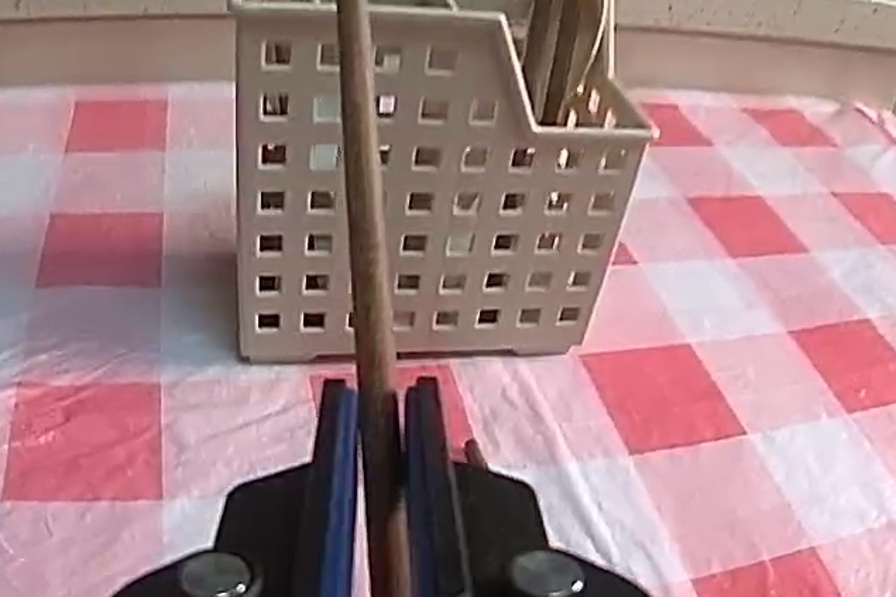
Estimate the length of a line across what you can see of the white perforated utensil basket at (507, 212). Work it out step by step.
Physical size ≈ 14.1 cm
Edges: (238, 147), (652, 138)
Size in the image = √((652 − 238)² + (147 − 138)²) = 414 px
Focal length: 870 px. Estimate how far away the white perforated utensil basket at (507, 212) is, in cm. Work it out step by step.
Depth = focal length × physical size ÷ size in the image = 870 × 14.1 ÷ 414 = 29.6 cm
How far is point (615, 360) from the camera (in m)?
0.354
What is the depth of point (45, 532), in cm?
25.4
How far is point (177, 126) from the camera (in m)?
0.483
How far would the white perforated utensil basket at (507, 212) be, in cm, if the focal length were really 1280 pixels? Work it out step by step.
Depth = focal length × physical size ÷ size in the image = 1280 × 14.1 ÷ 414 = 43.6 cm
